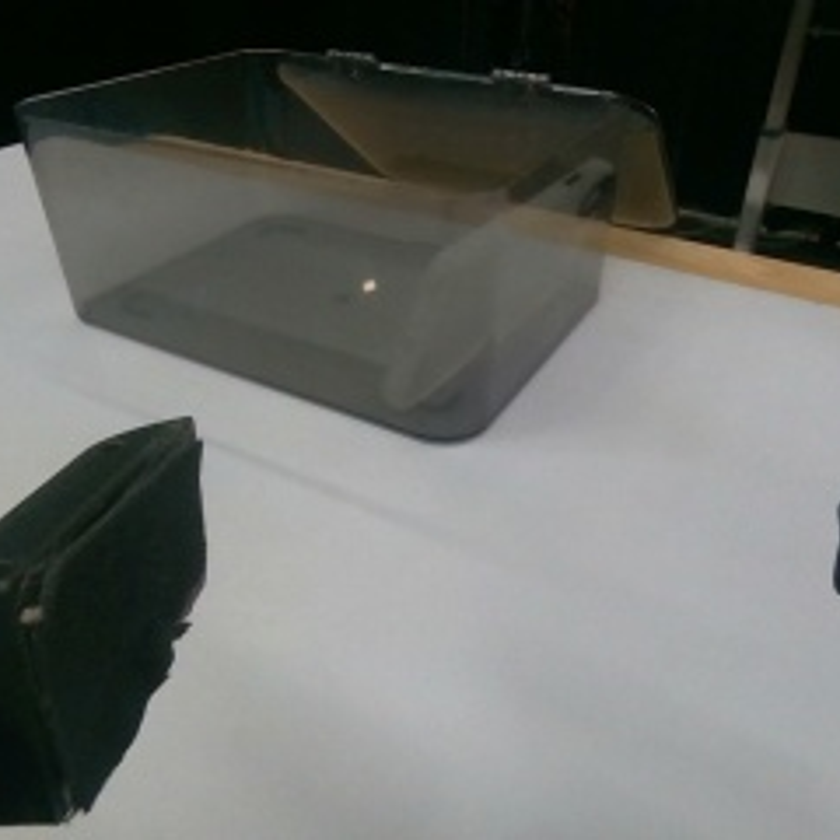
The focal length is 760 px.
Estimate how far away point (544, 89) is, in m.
0.371
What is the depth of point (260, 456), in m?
0.286
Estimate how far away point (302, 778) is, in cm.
18.6
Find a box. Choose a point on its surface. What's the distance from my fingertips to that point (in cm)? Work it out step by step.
Where the fingertips would meet: pixel (503, 463), depth ≈ 11.2 cm
Box: pixel (327, 215), depth ≈ 26.0 cm
Forward = object depth - fingertip depth = 26.0 - 11.2 = 14.8 cm
Right of the fingertips ≈ -4.9 cm
Down from the fingertips ≈ -7.6 cm
Straight-line distance = √(forward² + right² + down²) = √(14.8² + (-4.9)² + (-7.6)²) = 17.3 cm
